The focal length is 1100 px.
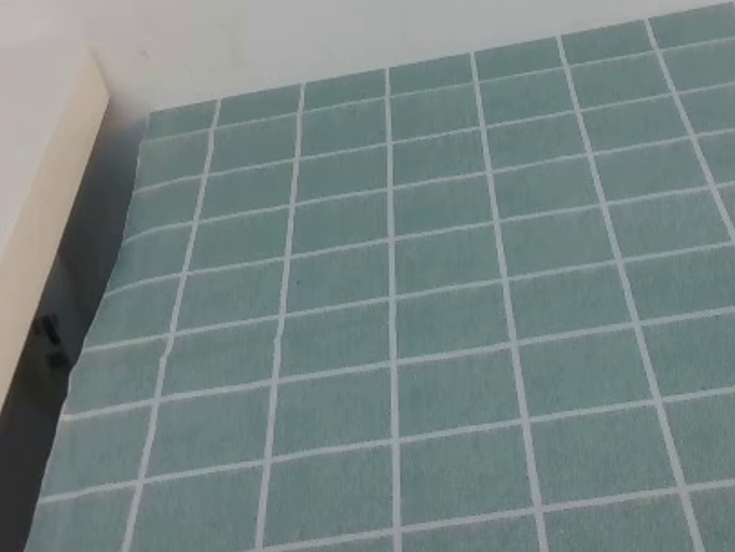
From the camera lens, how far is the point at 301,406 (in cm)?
43.0

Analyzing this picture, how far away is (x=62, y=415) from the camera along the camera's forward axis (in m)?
0.457

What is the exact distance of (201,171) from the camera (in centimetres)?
58.0

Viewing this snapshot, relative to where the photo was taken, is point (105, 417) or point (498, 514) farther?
point (105, 417)

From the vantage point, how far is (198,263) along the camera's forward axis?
517 millimetres

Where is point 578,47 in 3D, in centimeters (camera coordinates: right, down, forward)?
(11.6, -12.6, 60.0)

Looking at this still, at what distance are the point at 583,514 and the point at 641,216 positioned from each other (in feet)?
0.535

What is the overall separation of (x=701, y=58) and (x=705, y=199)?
0.124 meters

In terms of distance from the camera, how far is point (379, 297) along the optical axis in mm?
470

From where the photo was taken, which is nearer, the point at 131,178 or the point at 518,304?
the point at 518,304

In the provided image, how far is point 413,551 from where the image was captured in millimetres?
364

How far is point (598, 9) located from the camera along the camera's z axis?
0.608m

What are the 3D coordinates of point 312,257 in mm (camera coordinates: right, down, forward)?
(-25, -8, 502)

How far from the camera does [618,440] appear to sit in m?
0.381

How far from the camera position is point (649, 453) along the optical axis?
14.70 inches

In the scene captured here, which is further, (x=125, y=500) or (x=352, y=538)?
(x=125, y=500)

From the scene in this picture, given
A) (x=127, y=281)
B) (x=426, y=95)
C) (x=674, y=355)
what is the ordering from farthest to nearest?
1. (x=426, y=95)
2. (x=127, y=281)
3. (x=674, y=355)

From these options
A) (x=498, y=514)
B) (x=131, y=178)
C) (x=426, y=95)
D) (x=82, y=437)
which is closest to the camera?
(x=498, y=514)

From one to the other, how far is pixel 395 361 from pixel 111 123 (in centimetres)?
29.4

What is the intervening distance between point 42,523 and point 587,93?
331 millimetres

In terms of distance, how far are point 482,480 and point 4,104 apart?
1.167 ft

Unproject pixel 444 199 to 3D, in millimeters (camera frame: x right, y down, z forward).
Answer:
(36, -36, 515)

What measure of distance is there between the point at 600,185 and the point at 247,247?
6.54 inches
